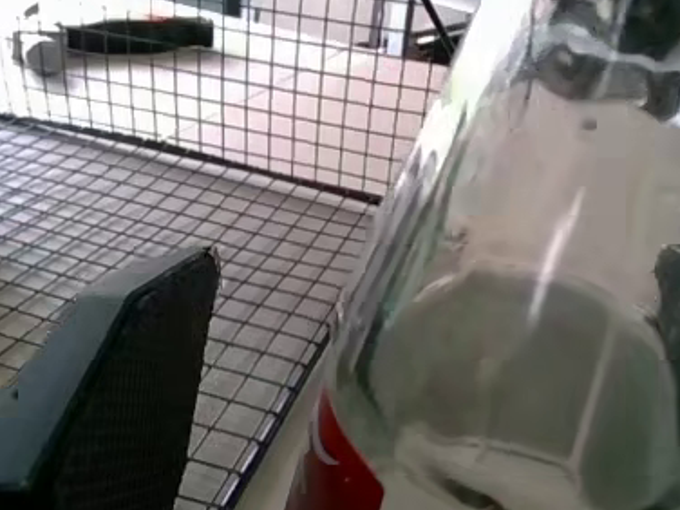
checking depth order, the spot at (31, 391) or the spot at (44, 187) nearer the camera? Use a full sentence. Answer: Out of the spot at (31, 391) and the spot at (44, 187), closest to the camera is the spot at (31, 391).
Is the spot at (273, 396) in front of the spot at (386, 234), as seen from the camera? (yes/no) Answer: no
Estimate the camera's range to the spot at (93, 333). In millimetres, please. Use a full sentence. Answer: The depth of the spot at (93, 333) is 70 millimetres.
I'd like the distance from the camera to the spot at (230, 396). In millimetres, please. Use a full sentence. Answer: The spot at (230, 396) sits 222 millimetres from the camera.
